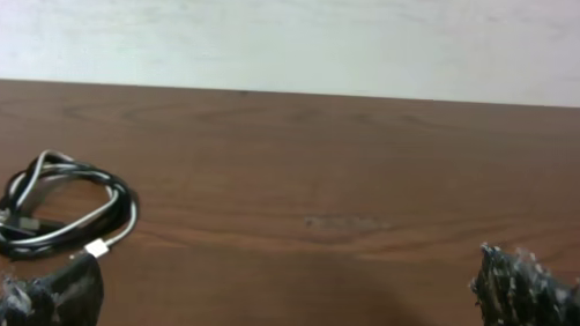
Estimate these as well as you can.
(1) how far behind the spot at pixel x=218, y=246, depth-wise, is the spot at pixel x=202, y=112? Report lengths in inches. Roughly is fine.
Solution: 8 inches.
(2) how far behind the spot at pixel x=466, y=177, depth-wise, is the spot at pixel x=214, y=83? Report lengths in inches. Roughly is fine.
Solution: 7 inches.
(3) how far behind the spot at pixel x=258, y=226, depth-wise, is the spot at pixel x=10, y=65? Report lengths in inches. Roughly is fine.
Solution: 10 inches.
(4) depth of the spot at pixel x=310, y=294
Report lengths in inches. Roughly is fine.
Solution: 11 inches.
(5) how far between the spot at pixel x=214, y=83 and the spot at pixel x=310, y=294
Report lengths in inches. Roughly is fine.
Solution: 16 inches.
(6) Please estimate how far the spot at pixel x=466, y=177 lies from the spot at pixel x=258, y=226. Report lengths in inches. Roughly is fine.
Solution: 10 inches.
